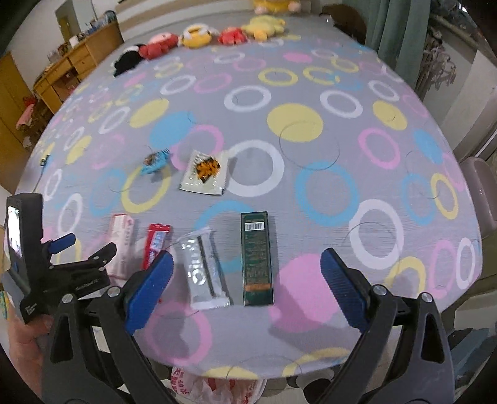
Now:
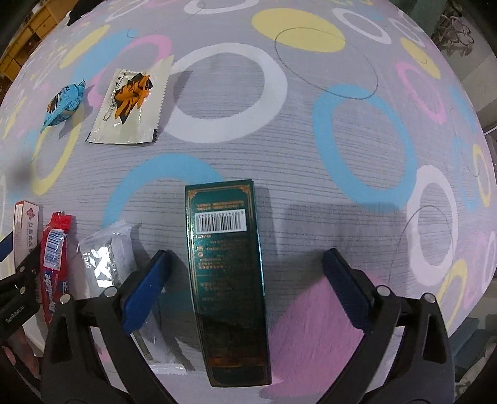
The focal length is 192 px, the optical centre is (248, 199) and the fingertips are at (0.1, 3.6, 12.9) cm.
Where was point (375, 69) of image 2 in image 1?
[340, 144]
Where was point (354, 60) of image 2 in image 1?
[325, 142]
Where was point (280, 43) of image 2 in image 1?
[282, 138]
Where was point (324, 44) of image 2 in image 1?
[308, 135]
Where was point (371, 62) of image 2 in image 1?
[337, 140]
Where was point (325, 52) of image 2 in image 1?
[307, 141]
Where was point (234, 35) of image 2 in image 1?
[257, 132]
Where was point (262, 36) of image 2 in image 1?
[273, 134]
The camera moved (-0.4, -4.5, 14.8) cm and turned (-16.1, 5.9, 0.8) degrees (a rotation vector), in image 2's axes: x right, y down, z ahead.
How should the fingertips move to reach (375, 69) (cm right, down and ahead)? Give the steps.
Same point in image 1: (340, 144)
Lens distortion: too large to triangulate
Estimated depth ~ 13.5 cm
Right of the camera ~ 13.6 cm
Down from the camera ~ -14.0 cm
From the fingertips = (right, down, depth) - fingertips = (13.6, -14.0, 13.5) - (0.1, 3.6, 12.9) = (13.5, -17.6, 0.6) cm
Is that point where the fingertips would close? no
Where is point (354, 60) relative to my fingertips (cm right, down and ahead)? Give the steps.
Same point in image 1: (325, 142)
Lens distortion: too large to triangulate
Estimated depth ~ 13.5 cm
Right of the camera ~ 10.9 cm
Down from the camera ~ -14.3 cm
From the fingertips = (right, down, depth) - fingertips = (10.9, -14.3, 13.5) - (0.1, 3.6, 12.9) = (10.8, -17.9, 0.6) cm
Is that point where the fingertips would close? no
